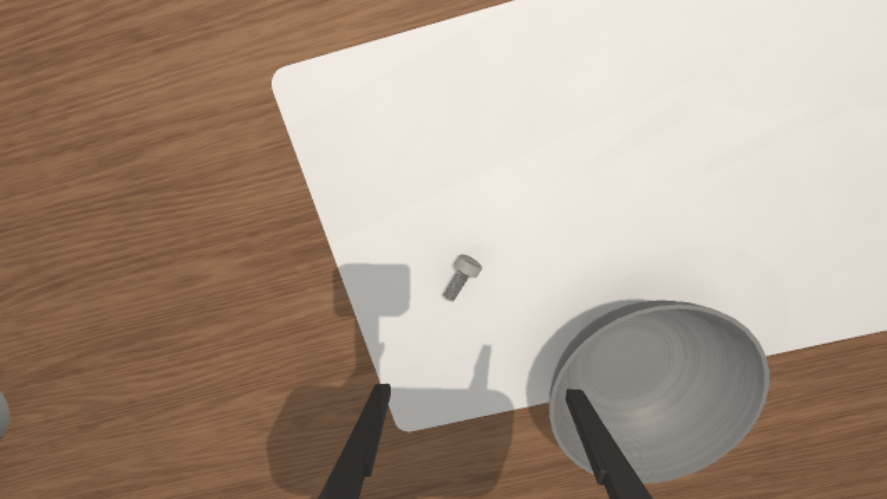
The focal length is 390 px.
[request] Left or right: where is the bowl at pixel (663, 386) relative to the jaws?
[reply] right
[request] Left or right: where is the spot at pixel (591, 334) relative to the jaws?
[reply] right
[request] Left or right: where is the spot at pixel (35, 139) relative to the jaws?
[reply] left
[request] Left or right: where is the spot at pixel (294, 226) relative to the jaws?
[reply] left
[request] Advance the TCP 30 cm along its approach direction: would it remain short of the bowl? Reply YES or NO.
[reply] NO
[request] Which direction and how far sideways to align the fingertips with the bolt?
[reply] left 0.5 cm
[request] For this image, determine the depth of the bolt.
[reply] 28.0 cm
